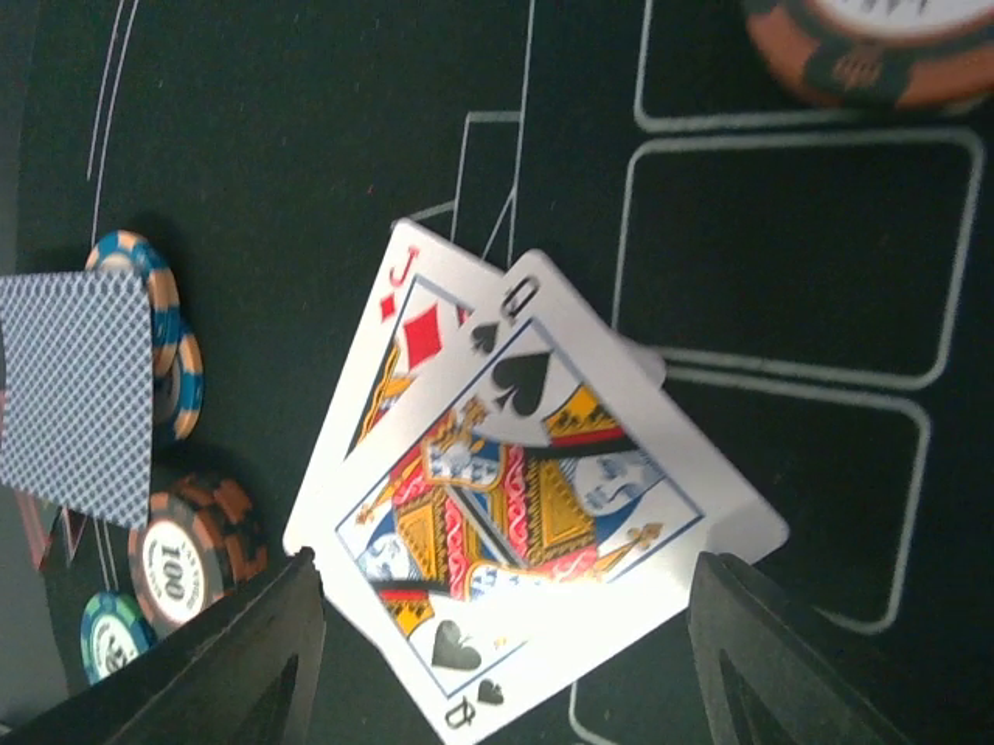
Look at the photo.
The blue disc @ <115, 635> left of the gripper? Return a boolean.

True

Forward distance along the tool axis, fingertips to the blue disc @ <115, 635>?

Approx. 2.0 in.

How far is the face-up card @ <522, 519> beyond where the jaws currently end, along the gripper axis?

Approx. 0.7 in.

